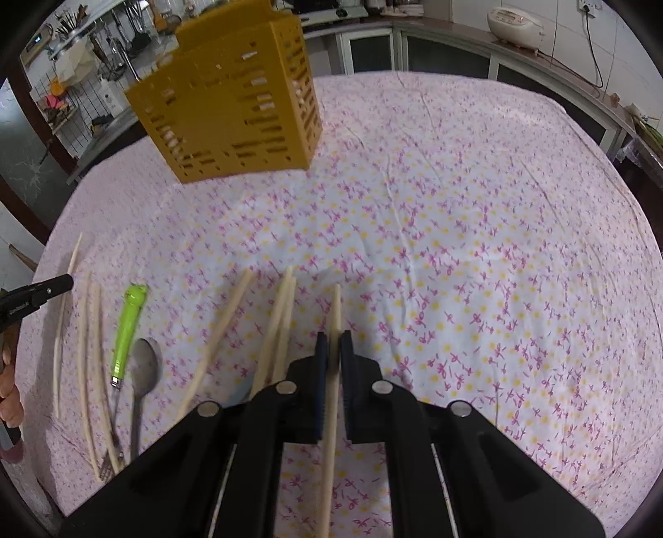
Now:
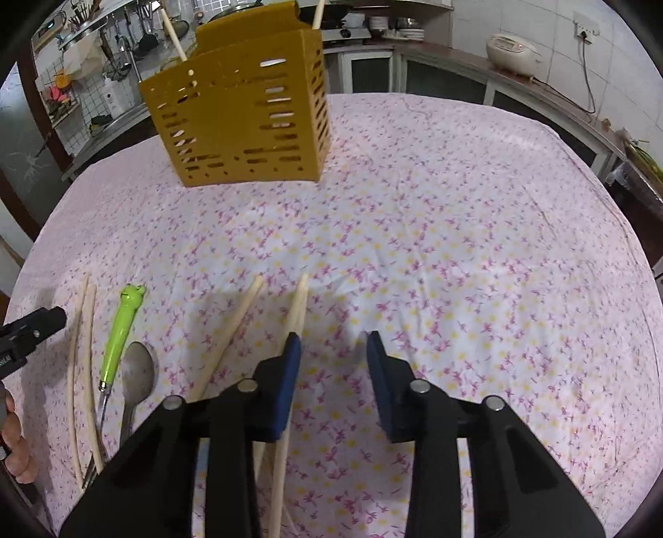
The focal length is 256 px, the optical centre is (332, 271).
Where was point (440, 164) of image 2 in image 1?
[434, 144]
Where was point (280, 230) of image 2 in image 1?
[269, 222]
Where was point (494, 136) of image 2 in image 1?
[494, 112]
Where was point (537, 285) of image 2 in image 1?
[534, 272]
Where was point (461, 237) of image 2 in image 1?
[453, 221]
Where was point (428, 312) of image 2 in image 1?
[414, 302]
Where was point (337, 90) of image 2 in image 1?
[338, 70]
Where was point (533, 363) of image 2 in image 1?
[526, 355]
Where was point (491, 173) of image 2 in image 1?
[489, 151]
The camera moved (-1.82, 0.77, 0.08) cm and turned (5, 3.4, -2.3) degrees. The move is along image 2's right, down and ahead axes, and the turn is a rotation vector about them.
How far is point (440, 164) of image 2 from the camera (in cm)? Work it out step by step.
In image 1: (434, 144)
Lens distortion: too large to triangulate
Depth ≈ 21.4 cm
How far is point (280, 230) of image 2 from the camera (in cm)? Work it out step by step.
In image 1: (269, 222)
Lens distortion: small
Without the rotation = (269, 222) rotated by (-5, -3.4, 2.3) degrees = (255, 241)
Disparity in x = 255 − 280 = -25 px
Pixels from centre = 255 − 332 = -77 px
Depth = (focal length × move right − pixels from centre × move ahead) ÷ disparity = (256 × (-1.82) − (-77) × 0.08) ÷ (-25) = (-465.92 − (-6.16)) ÷ (-25) = -459.76 ÷ (-25) = 18.4 cm
